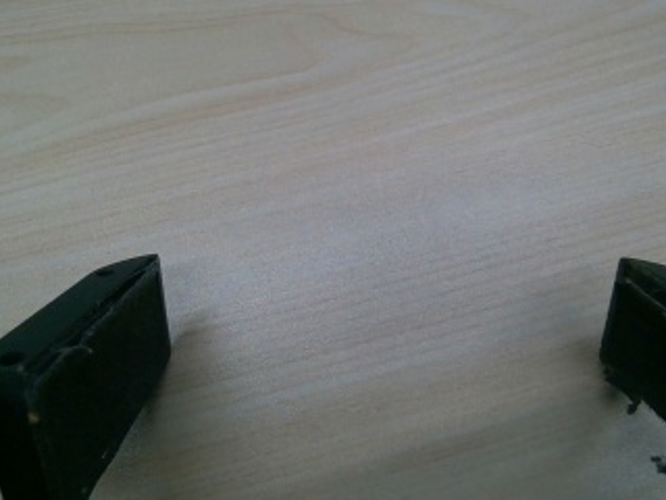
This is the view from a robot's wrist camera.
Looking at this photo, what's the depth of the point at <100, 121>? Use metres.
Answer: 0.129
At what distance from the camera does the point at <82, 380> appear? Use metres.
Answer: 0.063
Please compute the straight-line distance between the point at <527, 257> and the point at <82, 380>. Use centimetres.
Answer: 9.3
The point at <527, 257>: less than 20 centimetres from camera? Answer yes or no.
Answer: yes
